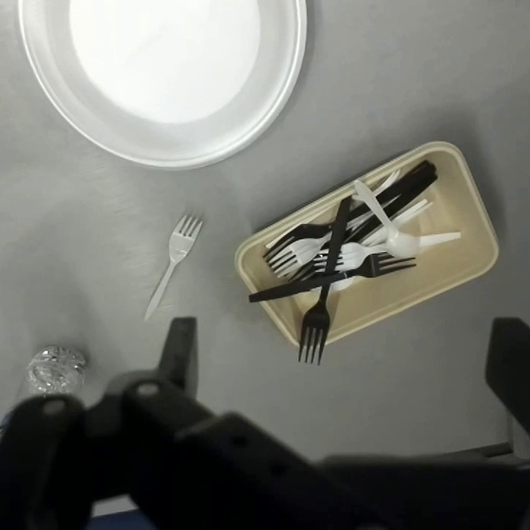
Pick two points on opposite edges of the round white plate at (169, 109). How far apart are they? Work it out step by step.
Real size: about 21.0 cm
Edges: (40, 84), (294, 84)
Apparent size = 294 - 40 = 254 px
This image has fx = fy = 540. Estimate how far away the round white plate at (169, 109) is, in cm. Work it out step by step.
Depth = focal length * real size / apparent size = 540 * 21.0 / 254 = 44.6 cm
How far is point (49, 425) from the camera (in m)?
0.103
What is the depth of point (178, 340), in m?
0.141
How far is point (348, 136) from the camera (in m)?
0.493
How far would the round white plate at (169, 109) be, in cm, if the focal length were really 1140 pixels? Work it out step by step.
Depth = focal length * real size / apparent size = 1140 * 21.0 / 254 = 94.3 cm
